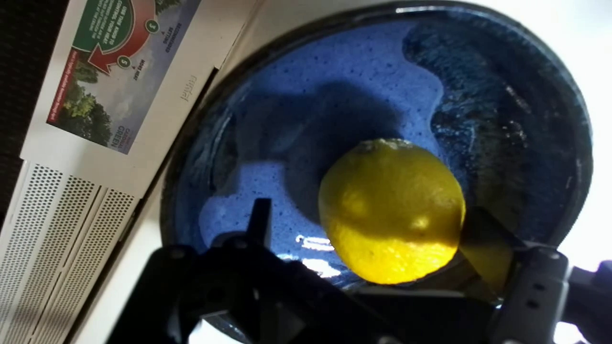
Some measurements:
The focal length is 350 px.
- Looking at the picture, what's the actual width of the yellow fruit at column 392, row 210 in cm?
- 6 centimeters
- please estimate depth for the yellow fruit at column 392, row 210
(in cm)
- 15 centimeters
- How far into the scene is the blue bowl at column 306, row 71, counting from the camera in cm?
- 15 centimeters
